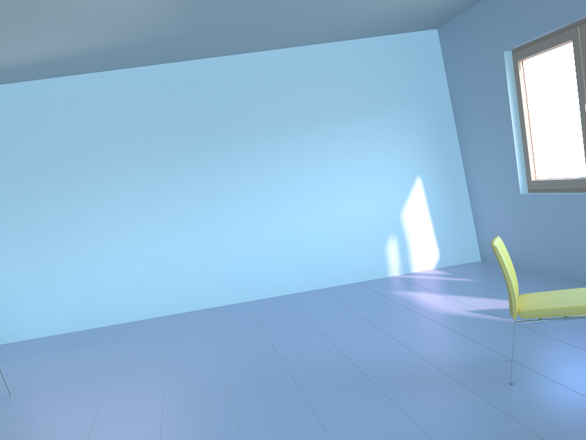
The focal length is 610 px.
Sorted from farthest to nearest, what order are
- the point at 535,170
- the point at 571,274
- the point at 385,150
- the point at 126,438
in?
the point at 385,150
the point at 535,170
the point at 571,274
the point at 126,438

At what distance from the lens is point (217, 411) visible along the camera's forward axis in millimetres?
3283

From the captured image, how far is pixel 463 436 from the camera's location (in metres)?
2.58

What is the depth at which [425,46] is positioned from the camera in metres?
6.65

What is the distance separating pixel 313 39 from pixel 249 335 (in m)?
3.09

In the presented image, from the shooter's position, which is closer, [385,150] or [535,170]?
[535,170]

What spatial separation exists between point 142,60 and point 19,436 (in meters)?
3.73

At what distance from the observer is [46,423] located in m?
3.49

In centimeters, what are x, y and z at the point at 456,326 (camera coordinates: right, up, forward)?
(113, -73, 423)

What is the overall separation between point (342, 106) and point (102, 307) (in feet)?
10.5

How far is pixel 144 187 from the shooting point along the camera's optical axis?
19.8ft

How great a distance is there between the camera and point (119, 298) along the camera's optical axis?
6.07 m

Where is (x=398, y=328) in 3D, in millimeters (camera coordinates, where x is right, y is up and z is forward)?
(754, -778, 4380)

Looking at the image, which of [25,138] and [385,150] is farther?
[385,150]

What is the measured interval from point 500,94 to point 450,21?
1165 mm

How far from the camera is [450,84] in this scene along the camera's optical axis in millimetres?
6601

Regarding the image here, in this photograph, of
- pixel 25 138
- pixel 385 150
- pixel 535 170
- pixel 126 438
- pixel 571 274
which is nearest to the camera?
pixel 126 438

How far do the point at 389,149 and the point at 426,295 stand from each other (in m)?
1.83

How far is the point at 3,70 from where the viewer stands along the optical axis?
539 centimetres

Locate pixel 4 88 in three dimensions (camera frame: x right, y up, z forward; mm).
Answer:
(-2799, 1272, 5908)

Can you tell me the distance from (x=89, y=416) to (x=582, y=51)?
4200 millimetres

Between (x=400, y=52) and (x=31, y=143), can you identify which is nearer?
(x=31, y=143)

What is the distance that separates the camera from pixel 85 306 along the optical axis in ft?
19.8
